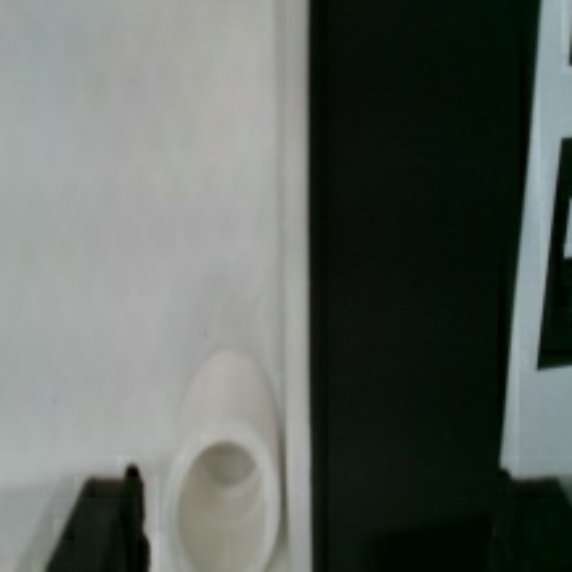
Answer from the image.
Operator: camera to the surface at (38,454) distance pls
Use inches. Reply in plain English.
Robot: Somewhere near 4.6 in.
Operator: Estimate how far from the lens the panel socket at (223,480) is. Use inches. Reply in plain English.
Robot: Close to 4.6 in.
Operator: Could you check if the surface at (176,541) is closer to the camera than 6.2 in? Return a boolean.
Robot: true
Operator: Find the real distance, not the image one, between the panel socket at (223,480) and the surface at (202,398). Use inches. Reply in plain English.
Robot: Around 0.7 in, point to point.
